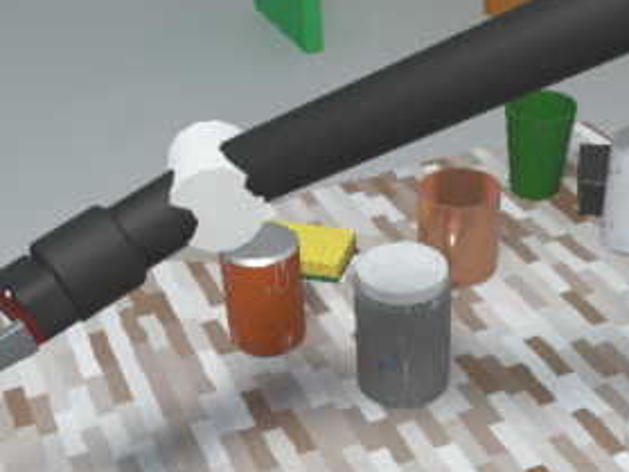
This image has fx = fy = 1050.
Depth comparison between the can near (x=264, y=292) and the spot at pixel (x=14, y=308): which is farther?
(a) the can near (x=264, y=292) (b) the spot at pixel (x=14, y=308)
a
Is distance camera to the jar near (x=402, y=324) smaller than 73 inches?
(a) Yes (b) No
a
Which is the more faraway one, the spot at pixel (x=104, y=233) or the spot at pixel (x=429, y=236)?
(a) the spot at pixel (x=429, y=236) (b) the spot at pixel (x=104, y=233)
a
What is the distance between the camera and the mug near (x=461, y=226)?
(a) 73.0 inches (b) 40.5 inches (c) 12.5 inches (d) 22.5 inches
b
